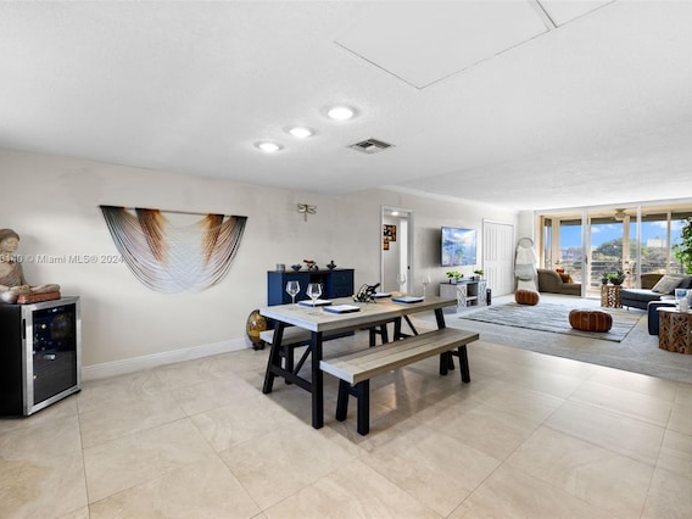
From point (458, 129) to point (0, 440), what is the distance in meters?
3.84

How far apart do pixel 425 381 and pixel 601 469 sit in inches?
58.6

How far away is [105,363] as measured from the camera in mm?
3439

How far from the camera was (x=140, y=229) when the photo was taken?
3.61 meters

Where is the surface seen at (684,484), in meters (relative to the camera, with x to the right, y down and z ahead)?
(1.82, 1.21, 1.71)

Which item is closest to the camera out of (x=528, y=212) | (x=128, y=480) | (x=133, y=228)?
(x=128, y=480)

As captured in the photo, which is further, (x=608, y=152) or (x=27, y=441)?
(x=608, y=152)

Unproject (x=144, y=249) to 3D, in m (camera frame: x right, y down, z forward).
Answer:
(-2.16, -0.11, 3.63)

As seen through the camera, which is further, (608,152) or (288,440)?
(608,152)

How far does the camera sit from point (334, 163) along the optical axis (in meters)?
3.41

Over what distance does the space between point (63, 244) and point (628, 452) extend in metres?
4.81

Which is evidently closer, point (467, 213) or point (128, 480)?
point (128, 480)

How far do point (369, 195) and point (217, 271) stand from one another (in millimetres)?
2832

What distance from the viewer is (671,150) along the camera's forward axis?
3.57 meters

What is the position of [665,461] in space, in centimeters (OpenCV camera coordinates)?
(192, 120, 190)

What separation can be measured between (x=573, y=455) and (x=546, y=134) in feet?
7.36

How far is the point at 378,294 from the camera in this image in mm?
3429

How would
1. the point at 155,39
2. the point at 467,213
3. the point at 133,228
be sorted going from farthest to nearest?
1. the point at 467,213
2. the point at 133,228
3. the point at 155,39

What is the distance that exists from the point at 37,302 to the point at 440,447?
325 centimetres

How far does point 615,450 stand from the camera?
79.7 inches

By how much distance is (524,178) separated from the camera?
5.10m

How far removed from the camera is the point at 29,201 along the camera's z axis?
3084 millimetres

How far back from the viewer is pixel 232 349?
426cm
